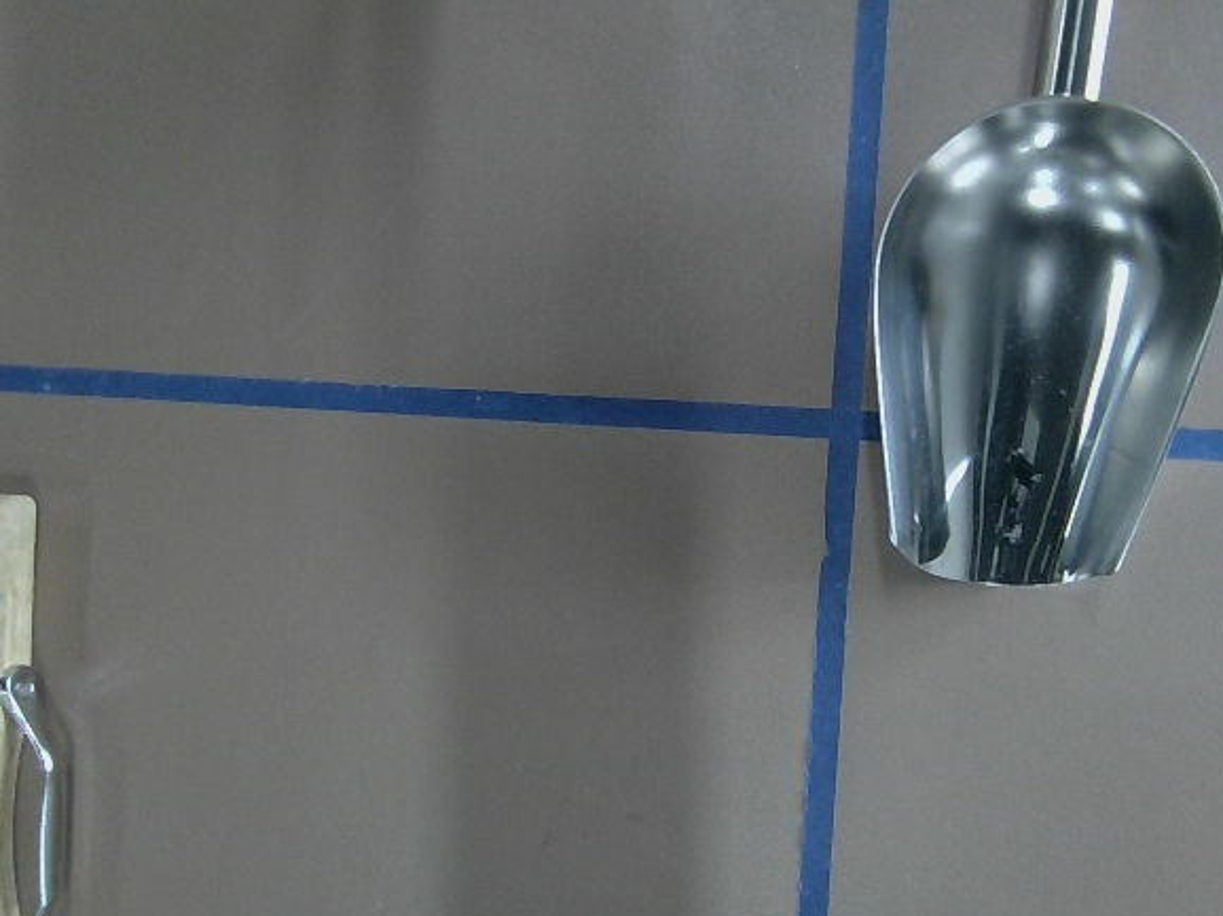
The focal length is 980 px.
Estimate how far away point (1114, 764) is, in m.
0.318
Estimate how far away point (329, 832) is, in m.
0.347
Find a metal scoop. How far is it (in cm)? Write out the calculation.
Pixel: (1050, 263)
Edge pixels: (887, 223), (1212, 312)
Apparent span = √((1212 - 887)² + (312 - 223)²) = 337 px
Real span ≈ 9.6 cm
Depth = focal length × real span / apparent span = 980 × 9.6 / 337 = 27.9 cm
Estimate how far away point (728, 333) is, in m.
0.329
